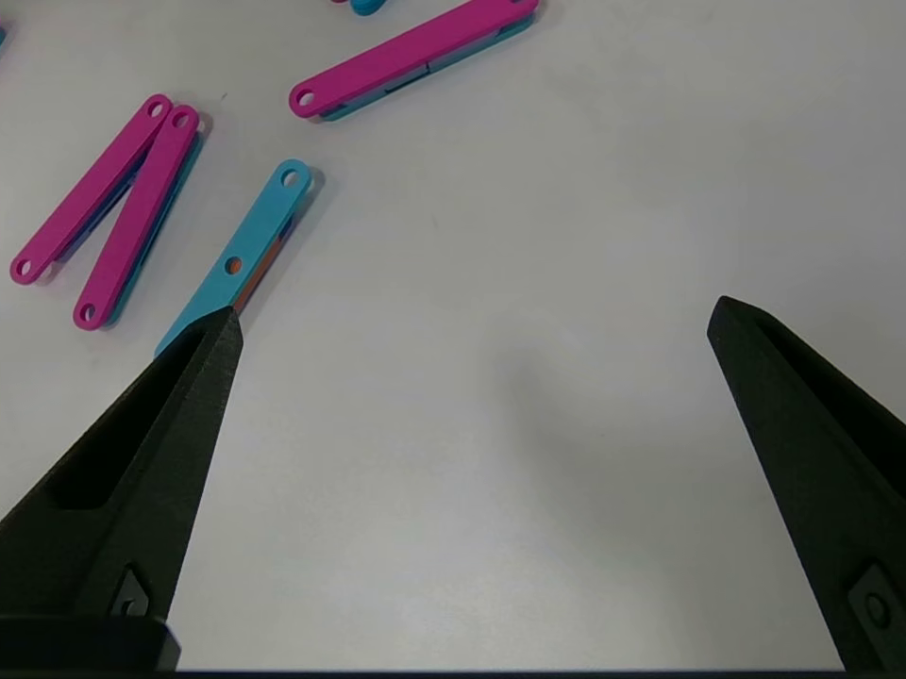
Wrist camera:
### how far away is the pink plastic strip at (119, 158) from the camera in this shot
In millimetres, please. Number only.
330

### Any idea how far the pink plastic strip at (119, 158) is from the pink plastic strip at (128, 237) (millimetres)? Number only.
50

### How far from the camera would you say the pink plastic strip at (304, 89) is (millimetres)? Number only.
305

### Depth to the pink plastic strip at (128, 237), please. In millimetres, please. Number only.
314

